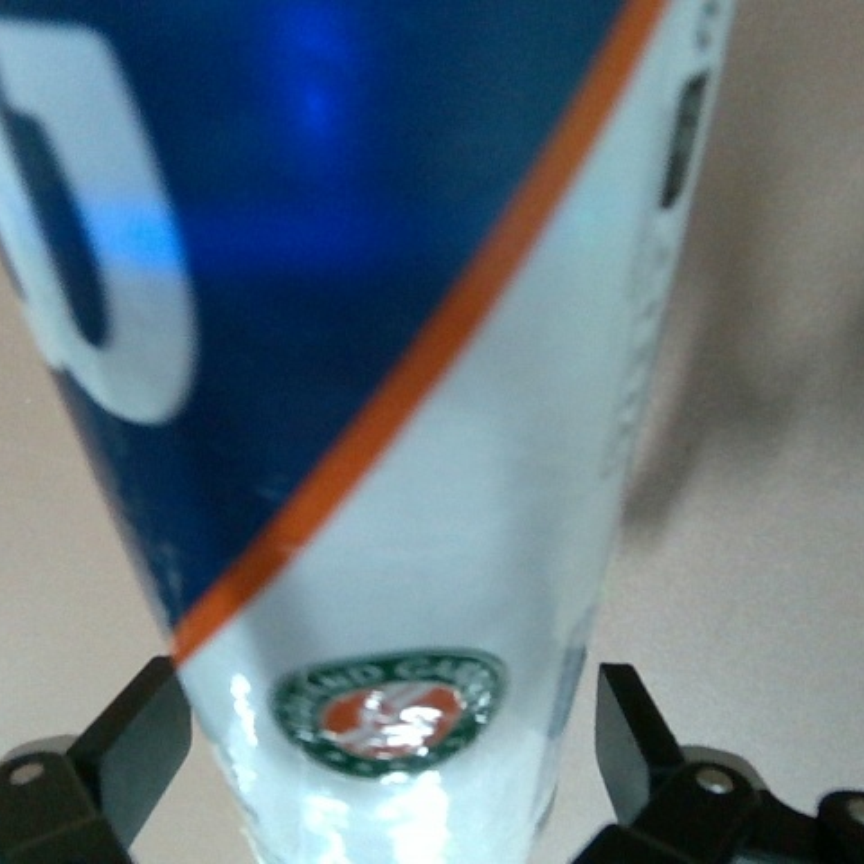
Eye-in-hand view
Fingertips to the can, what's the distance? (Unit: cm) Round it. Tell me briefly.
Answer: Something like 14 cm.
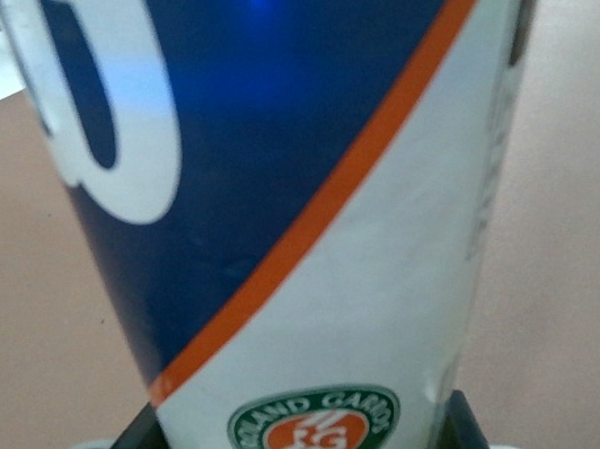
Fingertips to the can, what's the distance? (Unit: cm) Round it. Tell me briefly.
Answer: Something like 13 cm.
